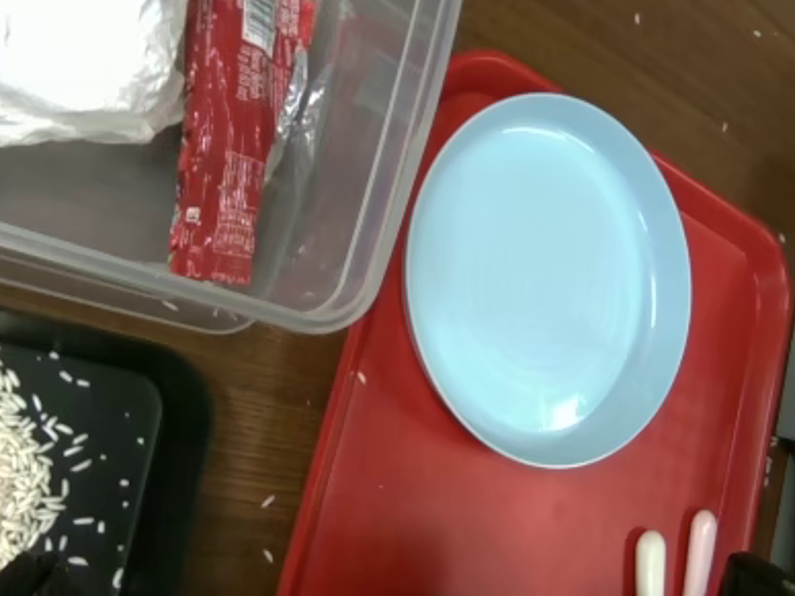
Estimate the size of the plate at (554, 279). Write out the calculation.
Real size: about 18.4 cm
Edges: (548, 97), (548, 467)
Size in pixels = 467 - 97 = 370 px
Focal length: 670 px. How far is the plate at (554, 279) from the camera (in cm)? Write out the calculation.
Depth = focal length * real size / size in pixels = 670 * 18.4 / 370 = 33.3 cm
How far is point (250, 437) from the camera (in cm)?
27.5
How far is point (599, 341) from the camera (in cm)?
36.4
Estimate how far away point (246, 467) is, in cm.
27.4
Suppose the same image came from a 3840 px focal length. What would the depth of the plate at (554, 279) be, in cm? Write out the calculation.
Depth = focal length * real size / size in pixels = 3840 * 18.4 / 370 = 191.0 cm
